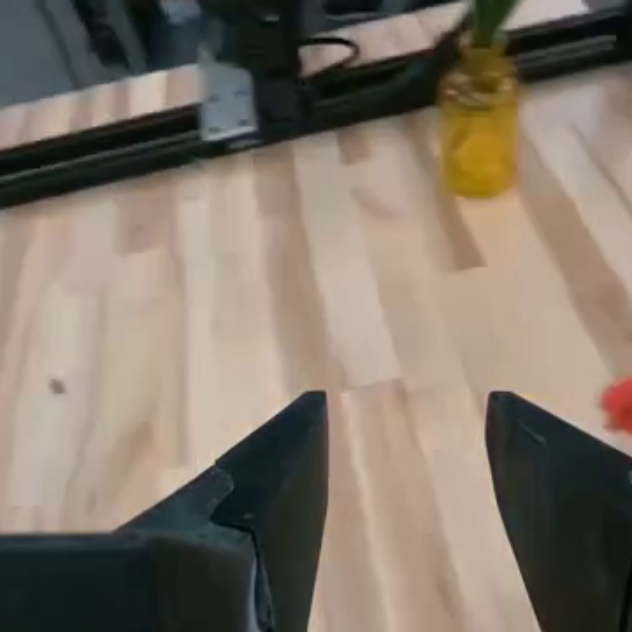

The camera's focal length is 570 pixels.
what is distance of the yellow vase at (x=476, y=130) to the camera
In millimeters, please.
About 448 mm.

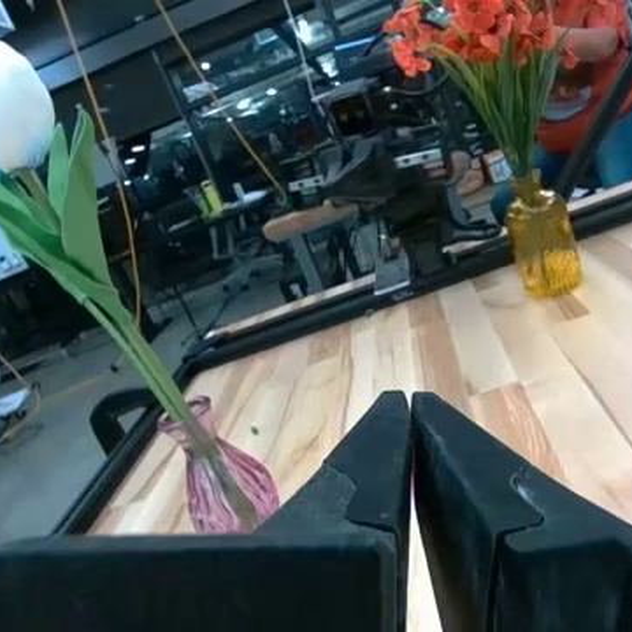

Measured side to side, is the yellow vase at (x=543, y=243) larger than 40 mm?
Yep.

